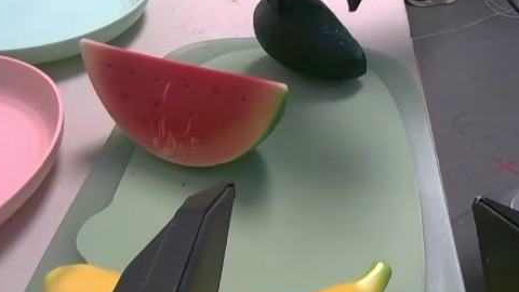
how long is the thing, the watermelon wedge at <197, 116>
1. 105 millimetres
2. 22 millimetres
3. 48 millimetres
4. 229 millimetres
1
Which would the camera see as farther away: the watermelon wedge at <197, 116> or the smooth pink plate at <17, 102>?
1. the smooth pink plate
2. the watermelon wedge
1
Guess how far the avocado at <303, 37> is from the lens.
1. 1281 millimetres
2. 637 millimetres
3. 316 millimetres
3
